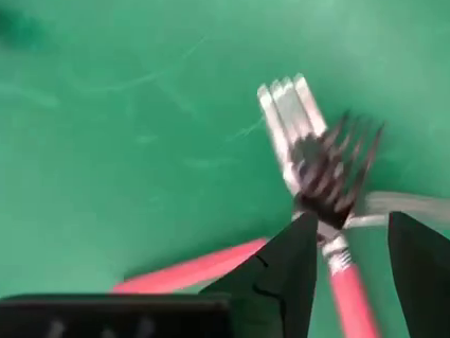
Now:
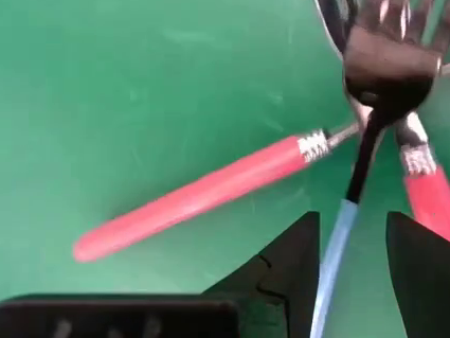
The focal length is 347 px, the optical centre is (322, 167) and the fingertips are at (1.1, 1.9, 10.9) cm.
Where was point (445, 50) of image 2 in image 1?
[356, 197]
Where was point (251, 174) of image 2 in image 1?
[236, 259]
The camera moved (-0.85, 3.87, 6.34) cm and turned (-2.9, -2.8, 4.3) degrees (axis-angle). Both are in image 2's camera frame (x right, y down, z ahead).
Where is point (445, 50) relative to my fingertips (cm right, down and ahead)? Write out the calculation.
Match in image 1: (356, 197)
Lens distortion: small
Without the rotation = (356, 197) rotated by (2.9, 2.8, -4.3) degrees = (375, 176)
Disparity in y = 176 - 50 = 126 px
Pixels from centre = 176 - 167 = 9 px
Depth = (focal length * move down - pixels from centre * move ahead) / disparity = (347 * 3.87 - 9 * 6.34) / 126 = (1342.89 - 57.06) / 126 = 1285.83 / 126 = 10.2 cm
Right of the camera = (x - centre x) * depth / focal length = (445 - 322) * 10.2 / 347 = 3.6 cm
Down from the camera = (y - centre y) * depth / focal length = (50 - 167) * 10.2 / 347 = -3.4 cm
From the fingertips = (right, down, depth) - fingertips = (3.6, -3.4, 10.2) - (1.1, 1.9, 10.9) = (2.5, -5.3, -0.7) cm
Between the fingers? no
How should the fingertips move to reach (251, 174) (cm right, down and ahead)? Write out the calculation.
Match in image 1: (236, 259)
Lens distortion: small
Without the rotation = (236, 259) rotated by (2.9, 2.8, -4.3) degrees = (261, 245)
Disparity in y = 245 - 174 = 71 px
Pixels from centre = 245 - 167 = 78 px
Depth = (focal length * move down - pixels from centre * move ahead) / disparity = (347 * 3.87 - 78 * 6.34) / 71 = (1342.89 - 494.52) / 71 = 848.37 / 71 = 11.9 cm
Right of the camera = (x - centre x) * depth / focal length = (251 - 322) * 11.9 / 347 = -2.4 cm
Down from the camera = (y - centre y) * depth / focal length = (174 - 167) * 11.9 / 347 = 0.2 cm
From the fingertips = (right, down, depth) - fingertips = (-2.4, 0.2, 11.9) - (1.1, 1.9, 10.9) = (-3.5, -1.7, 1.0) cm
Between the fingers? maybe
